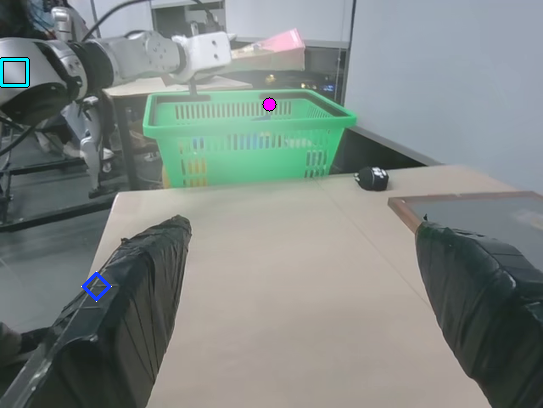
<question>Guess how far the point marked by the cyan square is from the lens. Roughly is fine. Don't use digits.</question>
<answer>Twelve inches.</answer>
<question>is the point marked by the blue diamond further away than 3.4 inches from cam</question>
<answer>No.</answer>
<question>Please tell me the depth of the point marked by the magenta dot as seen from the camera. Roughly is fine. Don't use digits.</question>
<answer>Thirty-three inches.</answer>
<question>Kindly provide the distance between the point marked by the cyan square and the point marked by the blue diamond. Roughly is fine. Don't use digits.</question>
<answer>Fourteen inches.</answer>
